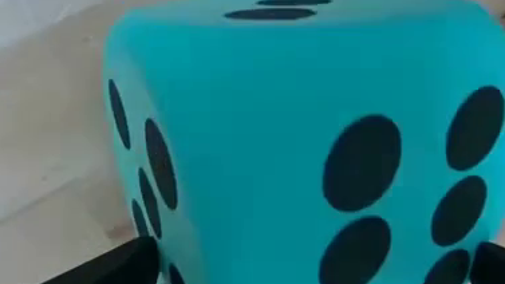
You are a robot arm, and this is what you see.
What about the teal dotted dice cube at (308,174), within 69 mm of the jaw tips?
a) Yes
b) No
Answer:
a
